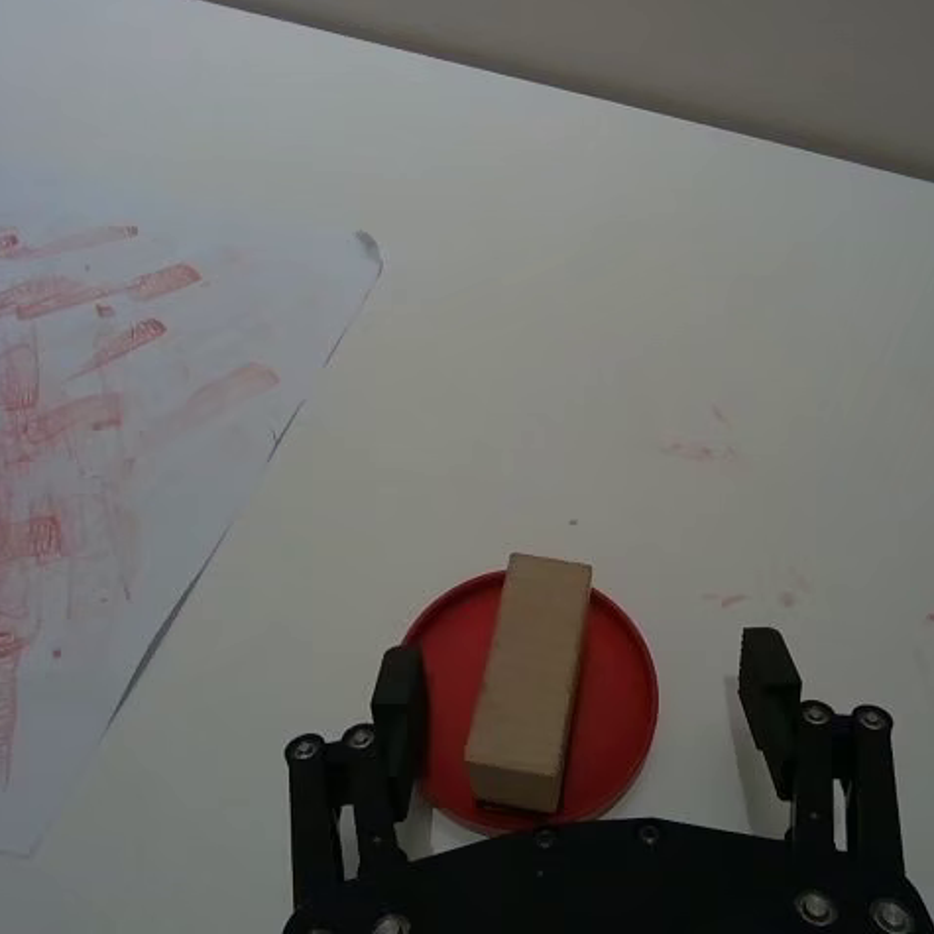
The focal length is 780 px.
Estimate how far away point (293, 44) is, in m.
0.354
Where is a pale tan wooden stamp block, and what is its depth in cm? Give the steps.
Position in the image: (529, 679)
Edges: (507, 805), (548, 558)
Apparent span = √((548 - 507)² + (805 - 558)²) = 250 px
Physical span ≈ 5.4 cm
Distance = focal length × physical span / apparent span = 780 × 5.4 / 250 = 16.8 cm
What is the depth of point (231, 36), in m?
0.353
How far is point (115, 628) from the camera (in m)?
0.196
